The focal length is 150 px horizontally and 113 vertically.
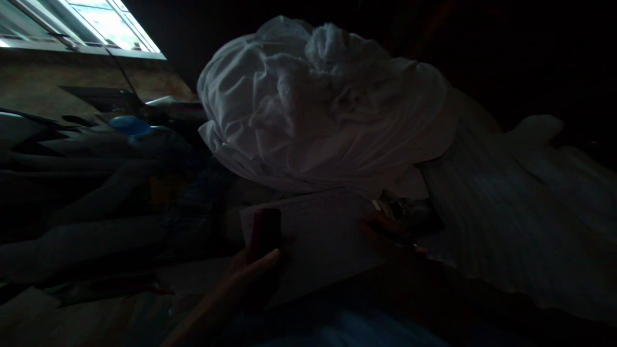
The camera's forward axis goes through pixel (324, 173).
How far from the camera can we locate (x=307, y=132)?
0.191 meters

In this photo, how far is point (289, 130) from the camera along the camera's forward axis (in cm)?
16.3

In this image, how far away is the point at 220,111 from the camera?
16.7 centimetres

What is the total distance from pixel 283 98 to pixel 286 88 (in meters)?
0.012

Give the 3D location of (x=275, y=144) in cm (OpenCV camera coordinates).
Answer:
(-5.5, -4.3, 17.0)

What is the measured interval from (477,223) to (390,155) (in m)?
0.282

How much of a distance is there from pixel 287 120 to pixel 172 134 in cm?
23.8

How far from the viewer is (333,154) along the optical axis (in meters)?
0.199

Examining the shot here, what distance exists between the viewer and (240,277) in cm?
18.6

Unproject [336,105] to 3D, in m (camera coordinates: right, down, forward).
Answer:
(0.014, -0.111, 0.188)

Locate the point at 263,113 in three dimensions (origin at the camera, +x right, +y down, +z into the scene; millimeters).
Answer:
(-64, -83, 160)

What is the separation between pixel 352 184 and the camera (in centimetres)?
33.9

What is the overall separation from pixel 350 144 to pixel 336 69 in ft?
0.377

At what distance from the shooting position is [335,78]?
0.600 ft

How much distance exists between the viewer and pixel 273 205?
0.326 meters

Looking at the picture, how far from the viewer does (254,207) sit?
31.3 cm
